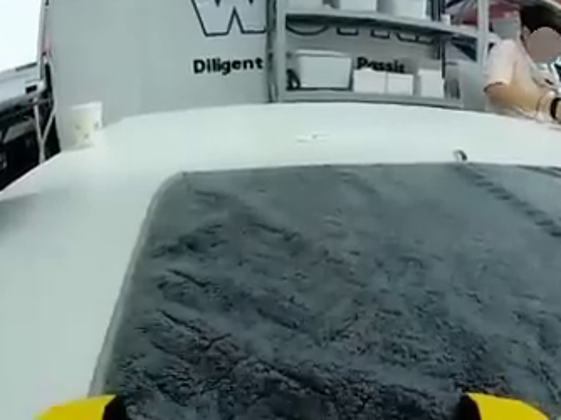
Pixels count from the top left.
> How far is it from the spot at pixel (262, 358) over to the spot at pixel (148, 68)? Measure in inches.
Approximately 108.1 in.
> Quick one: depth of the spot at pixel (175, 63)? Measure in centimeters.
Its depth is about 247.1 cm.
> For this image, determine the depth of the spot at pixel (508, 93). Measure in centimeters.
Depth: 126.4 cm.
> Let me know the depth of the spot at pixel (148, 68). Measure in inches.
Looks like 95.3 in.
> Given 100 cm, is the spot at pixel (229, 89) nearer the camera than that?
no
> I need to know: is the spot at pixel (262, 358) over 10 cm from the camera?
yes
